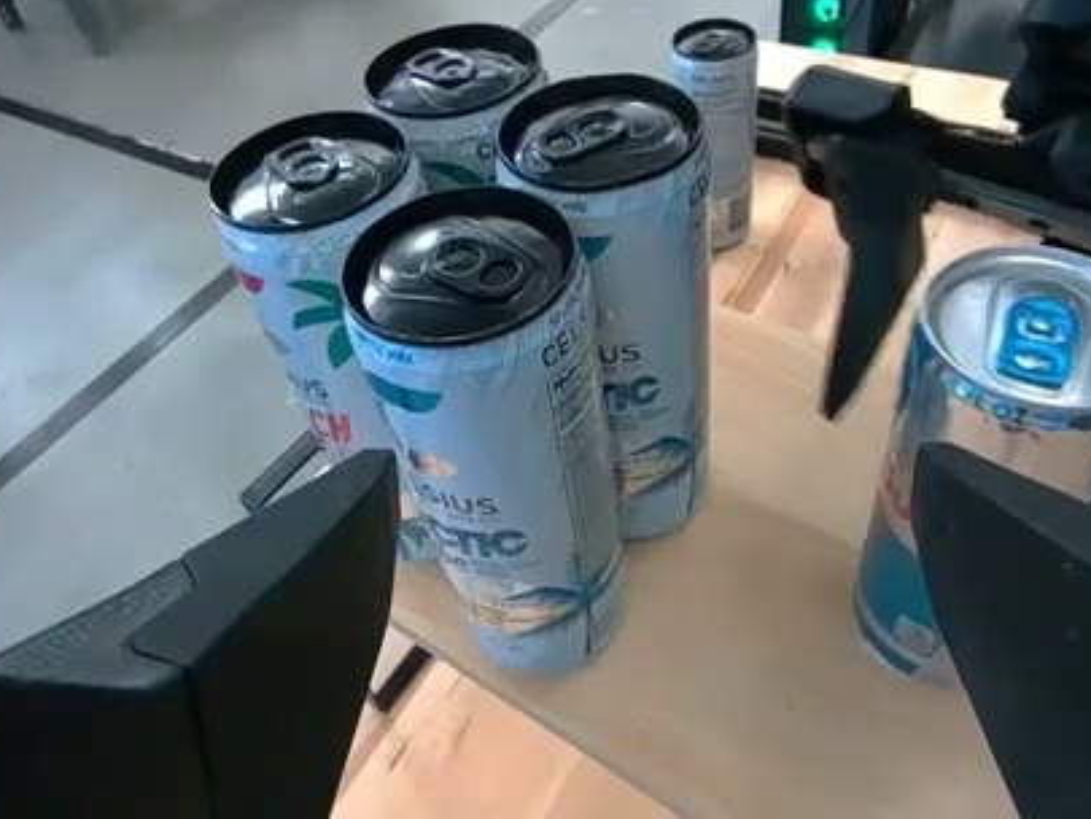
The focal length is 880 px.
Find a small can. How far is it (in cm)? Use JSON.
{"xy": [712, 41], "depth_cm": 56.4}
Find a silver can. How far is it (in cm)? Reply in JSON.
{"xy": [324, 173], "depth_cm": 22.9}
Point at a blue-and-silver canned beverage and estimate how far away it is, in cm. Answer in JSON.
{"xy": [1041, 348], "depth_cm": 18.9}
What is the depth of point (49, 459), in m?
1.751
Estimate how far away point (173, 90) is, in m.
2.839
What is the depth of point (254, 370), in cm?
187.4
